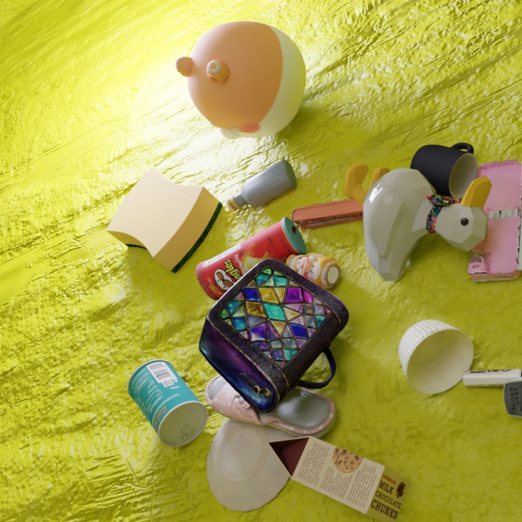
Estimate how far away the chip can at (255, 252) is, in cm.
136.3
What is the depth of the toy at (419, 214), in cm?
116.5
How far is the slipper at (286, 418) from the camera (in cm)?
117.5
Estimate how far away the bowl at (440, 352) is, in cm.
104.6
